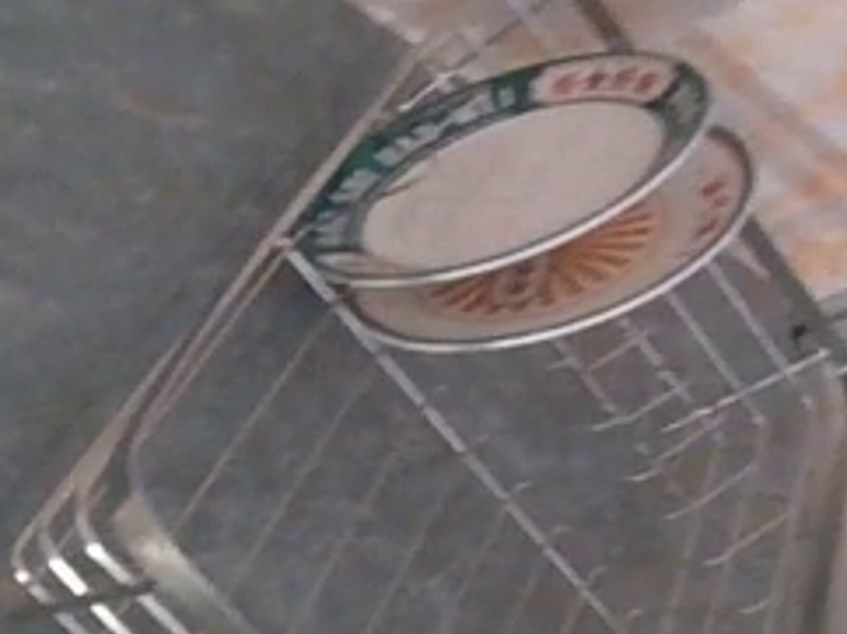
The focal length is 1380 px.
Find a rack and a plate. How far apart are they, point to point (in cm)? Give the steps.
Rack: pixel (477, 611), depth ≈ 62.4 cm
Plate: pixel (491, 173), depth ≈ 57.0 cm
Gap across the image ≈ 18.8 cm
Depth gap = 62.4 − 57.0 = 5.4 cm
Total distance = √(gap across the image² + depth gap²) = √(18.8² + 5.4²) = 19.6 cm
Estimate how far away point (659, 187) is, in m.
0.561
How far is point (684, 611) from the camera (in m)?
0.747
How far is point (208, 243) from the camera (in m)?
0.571
